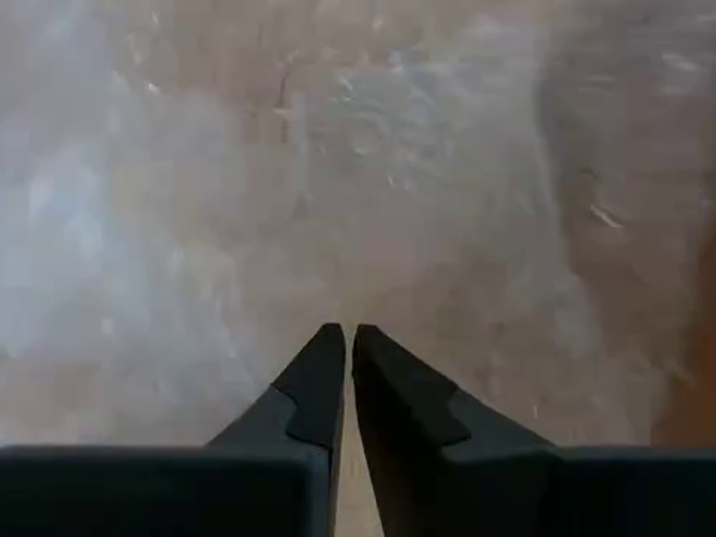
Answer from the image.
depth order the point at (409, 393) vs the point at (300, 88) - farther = the point at (300, 88)
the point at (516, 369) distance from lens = 18 cm
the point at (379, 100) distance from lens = 15 cm
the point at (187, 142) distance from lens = 13 cm
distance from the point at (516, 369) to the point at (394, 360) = 11 cm
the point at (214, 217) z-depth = 14 cm
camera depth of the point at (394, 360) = 9 cm
